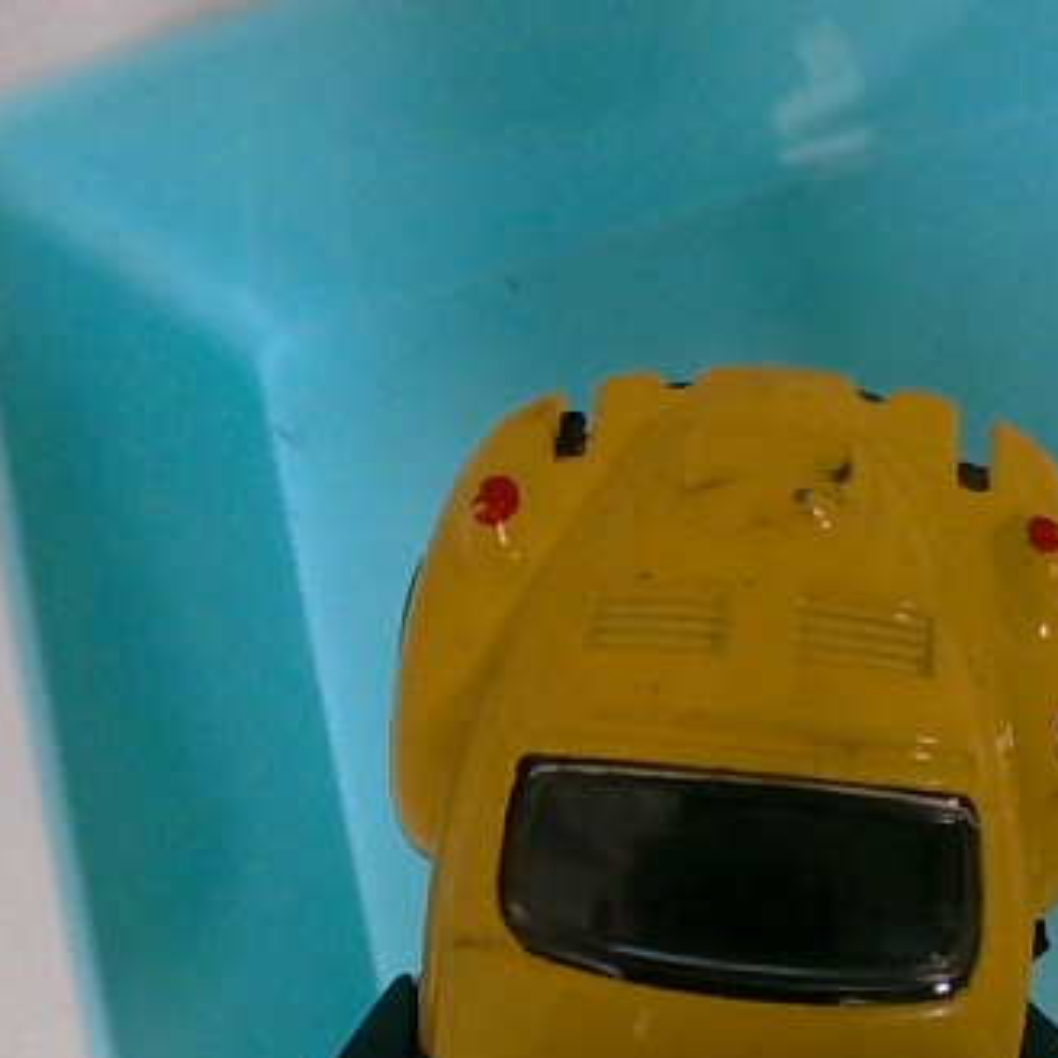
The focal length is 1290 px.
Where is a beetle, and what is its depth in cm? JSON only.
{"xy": [734, 889], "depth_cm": 7.0}
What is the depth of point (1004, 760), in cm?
7.4
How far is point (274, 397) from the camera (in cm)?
31.1
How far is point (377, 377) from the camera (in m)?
0.307
